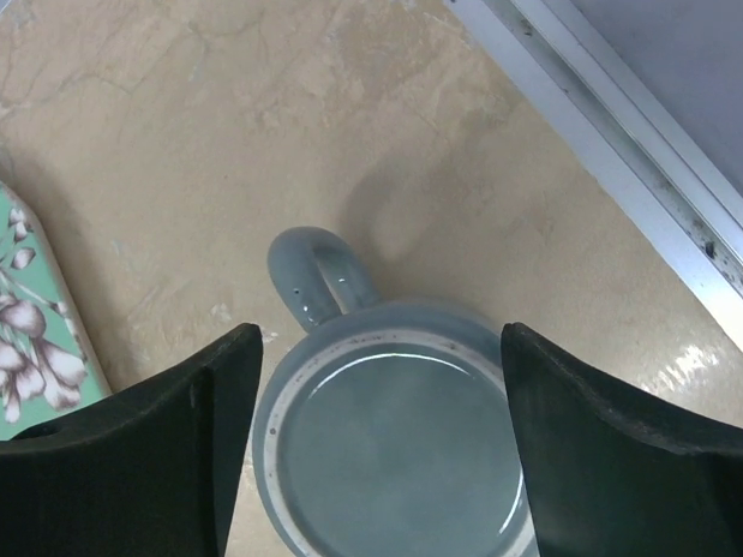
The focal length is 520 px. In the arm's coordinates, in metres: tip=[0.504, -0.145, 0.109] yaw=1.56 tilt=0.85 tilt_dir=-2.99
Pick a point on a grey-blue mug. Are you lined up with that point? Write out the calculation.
Grey-blue mug: pixel (389, 468)
Where the gripper would land if lowered vertically: (387, 327)
Error right in the picture ≈ -0.001 m
Error up in the picture ≈ -0.046 m
Picture right, in the arm's axes = (cos(yaw), sin(yaw)) = (cos(1.56), sin(1.56)) = (0.011, 1.000)
Picture up, in the arm's axes = (-sin(yaw), cos(yaw)) = (-1.000, 0.011)
Move = error right × picture right + error up × picture up = -0.001 × (0.011, 1.000) + (-0.046) × (-1.000, 0.011) = (0.046, -0.002) m
Target = tip + move = (0.504, -0.145) + (0.046, -0.002) = (0.550, -0.147) m
Length of the move = √(0.046² + (-0.002)²) = 0.046 m
Lined up (within 0.02 m)? 0.046 ≥ 0.02, so no
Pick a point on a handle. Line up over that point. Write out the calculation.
Handle: pixel (311, 259)
Where the gripper would land if lowered vertically: (387, 327)
Error right in the picture ≈ -0.031 m
Error up in the picture ≈ 0.021 m
Picture right, in the arm's axes = (cos(yaw), sin(yaw)) = (cos(1.56), sin(1.56)) = (0.011, 1.000)
Picture up, in the arm's axes = (-sin(yaw), cos(yaw)) = (-1.000, 0.011)
Move = error right × picture right + error up × picture up = -0.031 × (0.011, 1.000) + 0.021 × (-1.000, 0.011) = (-0.021, -0.031) m
Target = tip + move = (0.504, -0.145) + (-0.021, -0.031) = (0.483, -0.176) m
Length of the move = √((-0.021)² + (-0.031)²) = 0.037 m
Lined up before moving (within 0.02 m)? 0.037 ≥ 0.02, so no
